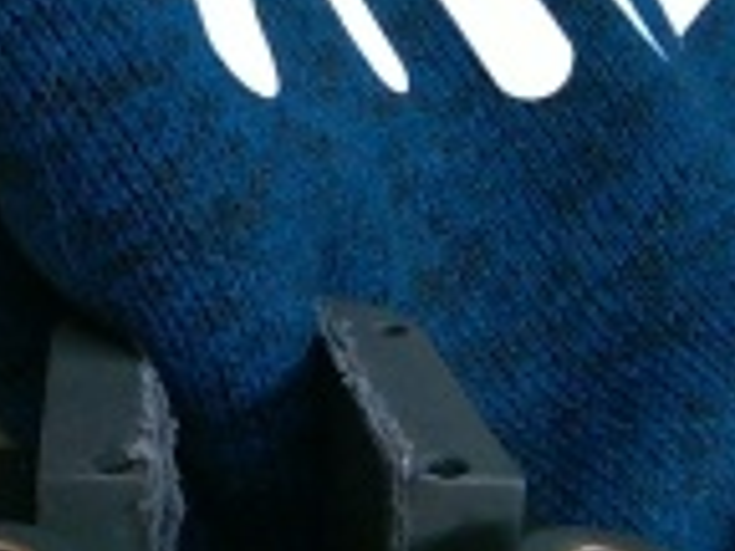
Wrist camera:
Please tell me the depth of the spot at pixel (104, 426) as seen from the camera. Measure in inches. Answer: 3.1 inches or so.
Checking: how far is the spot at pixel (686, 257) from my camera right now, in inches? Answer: Maybe 6.0 inches.
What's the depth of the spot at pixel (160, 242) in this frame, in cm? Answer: The camera is 8.8 centimetres from the spot at pixel (160, 242).
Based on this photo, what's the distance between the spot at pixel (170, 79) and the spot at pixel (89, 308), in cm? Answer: About 2.0 centimetres apart.
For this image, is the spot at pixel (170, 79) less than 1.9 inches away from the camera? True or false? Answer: false
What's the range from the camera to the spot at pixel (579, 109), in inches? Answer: About 6.0 inches.
